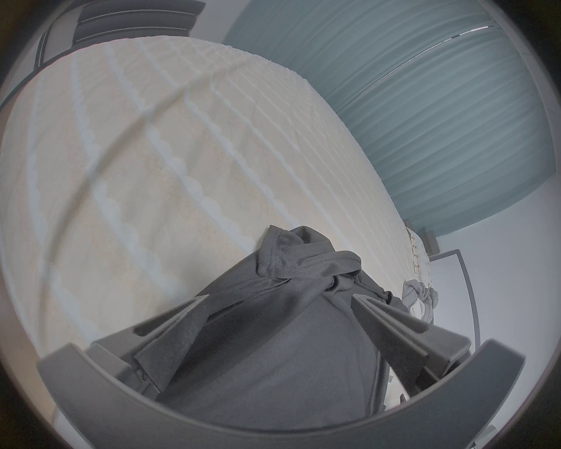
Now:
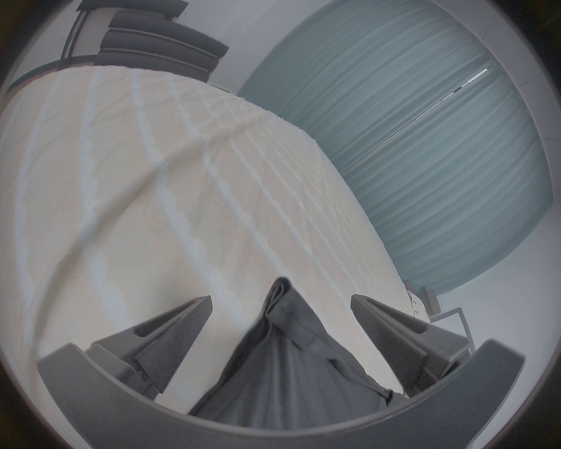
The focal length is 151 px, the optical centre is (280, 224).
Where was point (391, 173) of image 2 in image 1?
[387, 111]
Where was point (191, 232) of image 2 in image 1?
[210, 122]
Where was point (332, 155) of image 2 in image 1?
[326, 95]
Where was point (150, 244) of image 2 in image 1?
[185, 126]
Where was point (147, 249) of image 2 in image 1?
[184, 127]
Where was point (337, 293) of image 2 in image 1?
[323, 183]
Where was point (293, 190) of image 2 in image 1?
[281, 110]
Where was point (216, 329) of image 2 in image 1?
[229, 171]
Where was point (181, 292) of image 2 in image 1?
[206, 148]
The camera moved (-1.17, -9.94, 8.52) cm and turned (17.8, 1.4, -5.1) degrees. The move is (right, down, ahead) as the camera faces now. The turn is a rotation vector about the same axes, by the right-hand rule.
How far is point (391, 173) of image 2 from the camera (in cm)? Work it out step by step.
In image 1: (387, 111)
Lens distortion: too large to triangulate
Estimated depth: about 109.0 cm
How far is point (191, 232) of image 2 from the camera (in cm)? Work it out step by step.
In image 1: (210, 122)
Lens distortion: too large to triangulate
Estimated depth: about 12.9 cm
